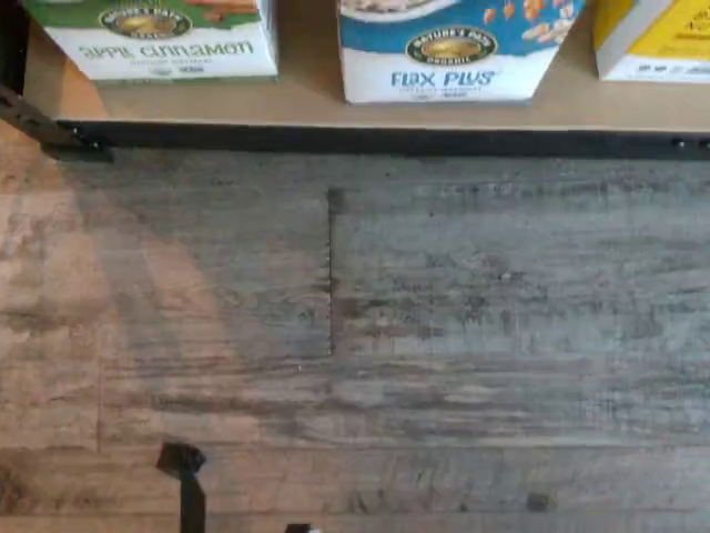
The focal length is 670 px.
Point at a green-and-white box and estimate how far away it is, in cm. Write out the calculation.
Location: (117, 39)
Edges: (54, 40), (274, 40)
Apparent span = 274 − 54 = 220 px
Real span ≈ 12.7 cm
Distance from the camera = focal length × real span / apparent span = 670 × 12.7 / 220 = 38.7 cm
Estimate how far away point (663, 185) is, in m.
0.53
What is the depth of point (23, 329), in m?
0.52
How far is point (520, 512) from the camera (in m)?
0.51
